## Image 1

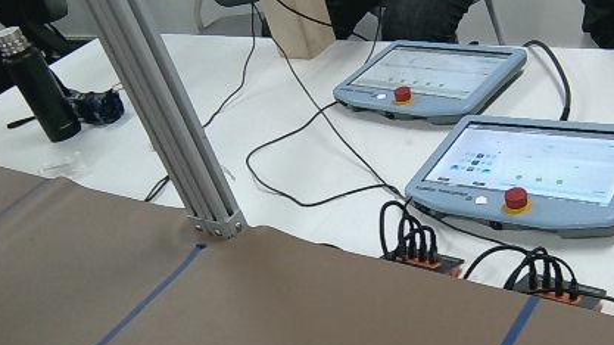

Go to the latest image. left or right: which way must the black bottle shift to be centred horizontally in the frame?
right
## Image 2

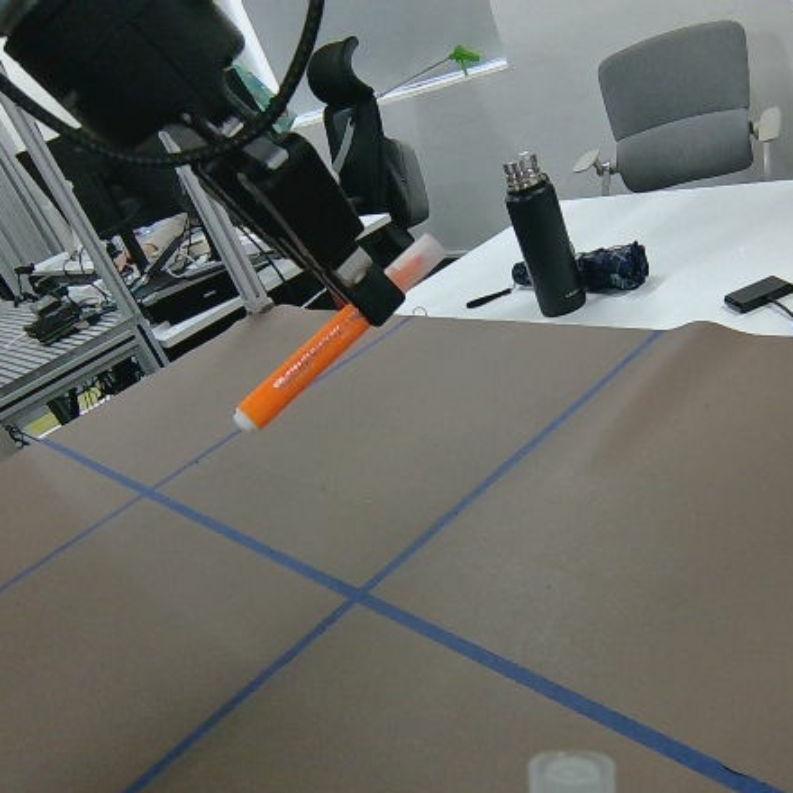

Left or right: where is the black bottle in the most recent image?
right
